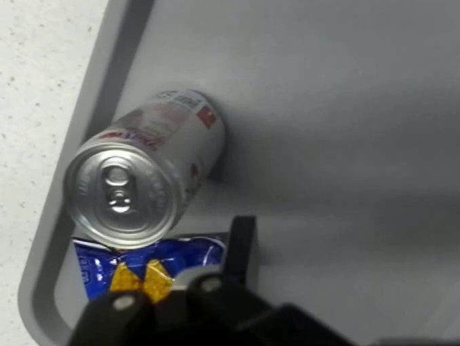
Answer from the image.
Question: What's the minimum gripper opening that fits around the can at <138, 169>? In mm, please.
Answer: Somewhere near 52 millimeters.

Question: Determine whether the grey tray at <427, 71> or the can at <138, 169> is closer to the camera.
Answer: The can is closest.

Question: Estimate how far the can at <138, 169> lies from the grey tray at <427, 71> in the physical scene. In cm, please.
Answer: Somewhere around 18.1 centimeters.

